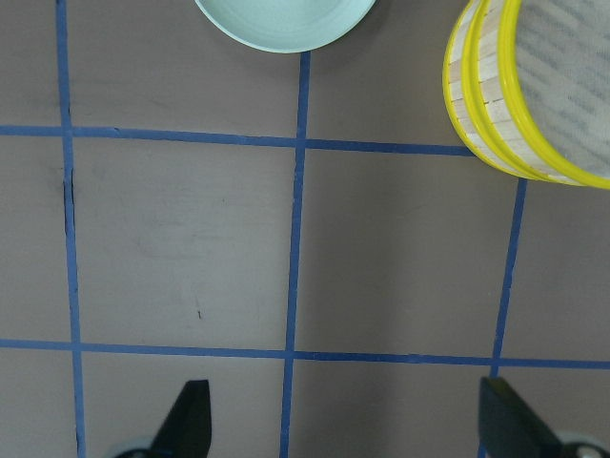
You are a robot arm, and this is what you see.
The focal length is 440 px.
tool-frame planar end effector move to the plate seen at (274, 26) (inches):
1.8 to the left, then 8.9 up
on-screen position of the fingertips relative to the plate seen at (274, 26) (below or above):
below
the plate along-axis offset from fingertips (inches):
11.6
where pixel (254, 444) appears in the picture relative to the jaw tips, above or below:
below
